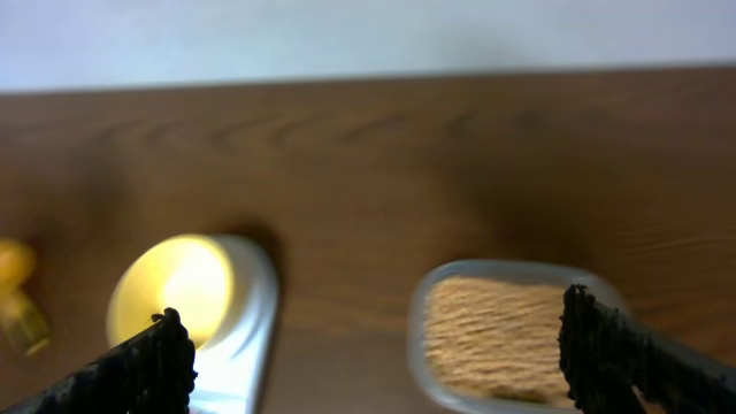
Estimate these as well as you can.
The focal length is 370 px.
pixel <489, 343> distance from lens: 309 mm
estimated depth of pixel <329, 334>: 391 mm
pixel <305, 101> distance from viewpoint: 536 mm
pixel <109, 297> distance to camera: 453 mm
